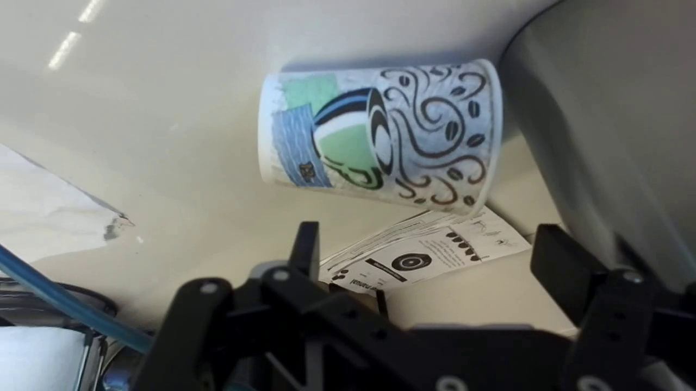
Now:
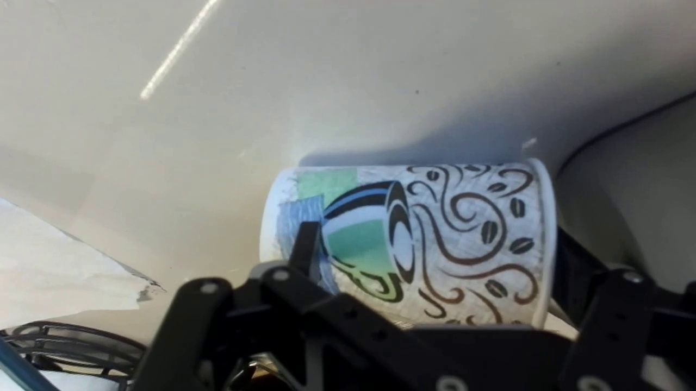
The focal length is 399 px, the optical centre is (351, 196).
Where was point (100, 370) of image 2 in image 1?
[61, 319]
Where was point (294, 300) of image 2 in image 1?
on the gripper
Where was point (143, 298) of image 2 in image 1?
[110, 235]
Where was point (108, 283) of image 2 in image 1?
[73, 218]
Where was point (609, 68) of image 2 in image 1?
out of view
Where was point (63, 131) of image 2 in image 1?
[38, 33]
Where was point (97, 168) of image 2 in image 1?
[71, 78]
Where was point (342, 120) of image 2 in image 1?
[322, 22]
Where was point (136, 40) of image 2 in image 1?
out of view
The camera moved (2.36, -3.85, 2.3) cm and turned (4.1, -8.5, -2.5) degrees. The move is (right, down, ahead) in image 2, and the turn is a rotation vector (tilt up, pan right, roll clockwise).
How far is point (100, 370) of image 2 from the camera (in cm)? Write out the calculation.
Same point in image 1: (61, 319)
Lens distortion: small
Corrected for the turn = (61, 319) rotated by (-4.1, 8.5, 2.5) degrees = (133, 327)
Parallax in y = 327 − 370 = -43 px
Pixels from centre = 327 − 196 = 131 px
Depth = (focal length × move down − pixels from centre × move ahead) ÷ parallax = (399 × (-3.85) − 131 × 2.3) ÷ (-43) = (-1536.15 − 301.3) ÷ (-43) = -1837.45 ÷ (-43) = 42.7 cm
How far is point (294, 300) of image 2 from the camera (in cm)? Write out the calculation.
Same point in image 1: it moves with the camera, so can't triangulate
Depth ≈ 10.3 cm
